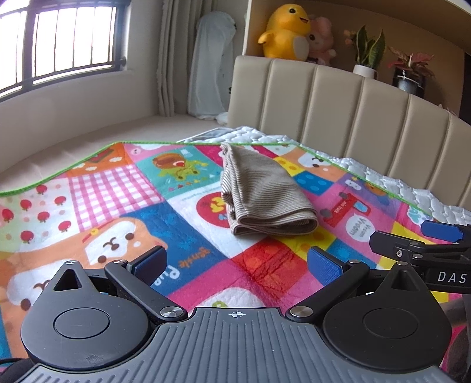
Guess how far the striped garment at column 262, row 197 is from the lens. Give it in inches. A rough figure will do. 15
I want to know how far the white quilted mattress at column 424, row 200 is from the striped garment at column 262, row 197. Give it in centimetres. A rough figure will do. 62
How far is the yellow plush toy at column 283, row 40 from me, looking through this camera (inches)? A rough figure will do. 32
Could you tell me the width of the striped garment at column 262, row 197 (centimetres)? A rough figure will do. 15
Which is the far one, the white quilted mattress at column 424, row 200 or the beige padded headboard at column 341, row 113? beige padded headboard
